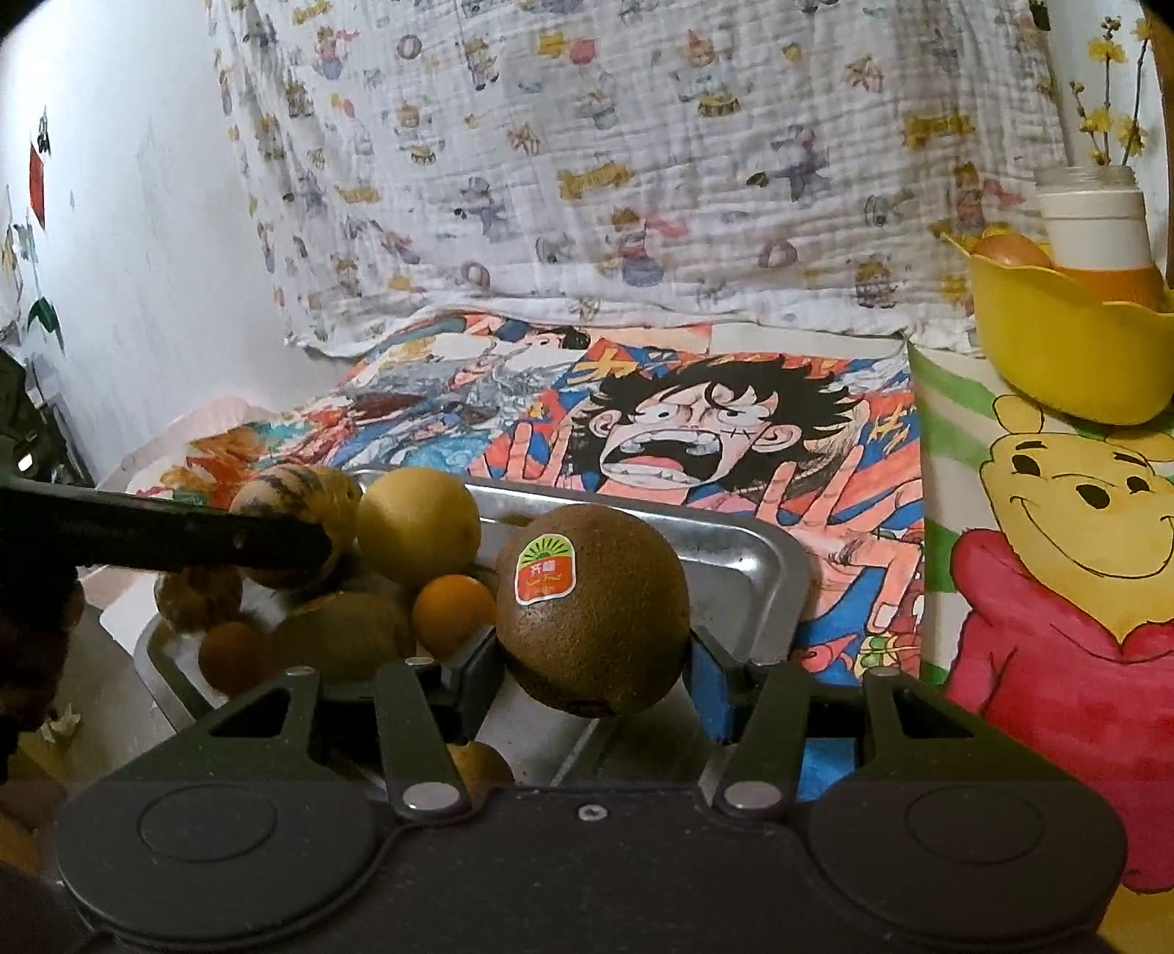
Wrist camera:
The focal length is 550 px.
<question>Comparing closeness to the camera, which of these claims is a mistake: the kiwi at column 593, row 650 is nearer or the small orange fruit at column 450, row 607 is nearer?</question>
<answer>The small orange fruit is nearer.</answer>
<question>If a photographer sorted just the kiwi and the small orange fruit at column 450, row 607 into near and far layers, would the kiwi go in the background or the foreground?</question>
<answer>The foreground.</answer>
